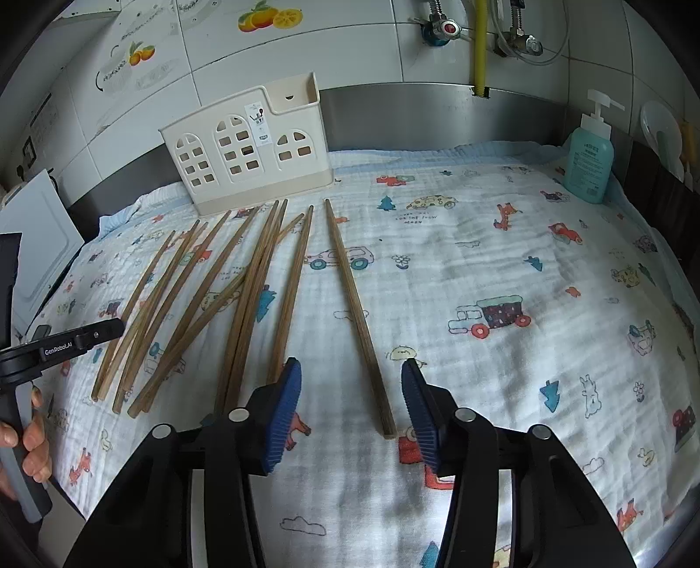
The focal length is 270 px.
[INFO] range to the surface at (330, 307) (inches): 7
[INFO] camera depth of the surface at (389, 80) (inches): 12
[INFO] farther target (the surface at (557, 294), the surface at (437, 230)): surface at (437, 230)
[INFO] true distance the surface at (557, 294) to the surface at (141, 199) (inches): 25
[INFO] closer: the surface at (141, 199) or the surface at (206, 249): surface at (206, 249)
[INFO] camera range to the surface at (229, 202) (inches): 12
